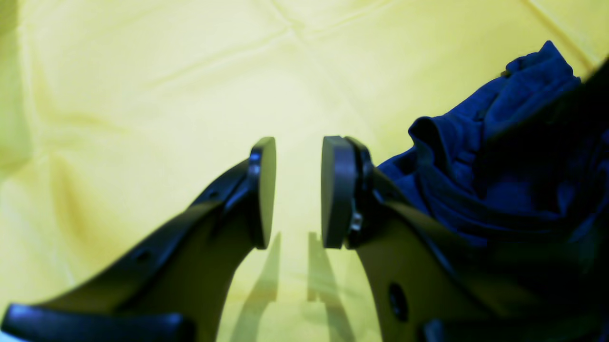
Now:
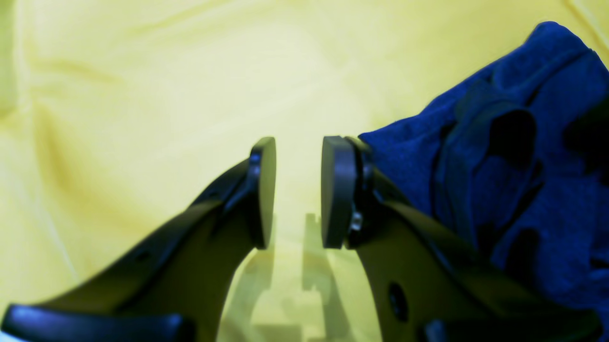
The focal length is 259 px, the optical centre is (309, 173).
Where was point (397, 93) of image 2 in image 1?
[389, 131]
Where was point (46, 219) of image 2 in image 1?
[63, 267]
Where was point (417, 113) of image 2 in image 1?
[410, 149]
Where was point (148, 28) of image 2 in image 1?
[155, 79]
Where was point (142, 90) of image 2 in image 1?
[151, 139]
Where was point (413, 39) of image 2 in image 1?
[401, 79]
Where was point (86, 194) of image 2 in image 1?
[101, 241]
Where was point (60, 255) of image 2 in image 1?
hidden
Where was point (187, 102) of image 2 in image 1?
[193, 149]
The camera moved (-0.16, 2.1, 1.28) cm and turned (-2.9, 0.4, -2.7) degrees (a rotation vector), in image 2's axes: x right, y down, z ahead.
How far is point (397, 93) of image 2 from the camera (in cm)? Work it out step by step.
In image 1: (389, 131)
Lens distortion: small
Without the rotation = (389, 131) rotated by (2.9, -0.4, 2.7) degrees = (390, 121)
Disparity in y = 121 - 93 = 28 px
Pixels from centre = 121 - 173 = -52 px
Depth = (focal length × move down - pixels from centre × move ahead) / disparity = (259 × 2.1 - (-52) × 1.28) / 28 = (543.9 - (-66.56)) / 28 = 610.46 / 28 = 21.8 cm
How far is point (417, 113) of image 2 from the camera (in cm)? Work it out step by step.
In image 1: (410, 149)
Lens distortion: small
Without the rotation = (410, 149) rotated by (2.9, -0.4, 2.7) degrees = (410, 141)
Disparity in y = 141 - 113 = 28 px
Pixels from centre = 141 - 173 = -32 px
Depth = (focal length × move down - pixels from centre × move ahead) / disparity = (259 × 2.1 - (-32) × 1.28) / 28 = (543.9 - (-40.96)) / 28 = 584.86 / 28 = 20.9 cm
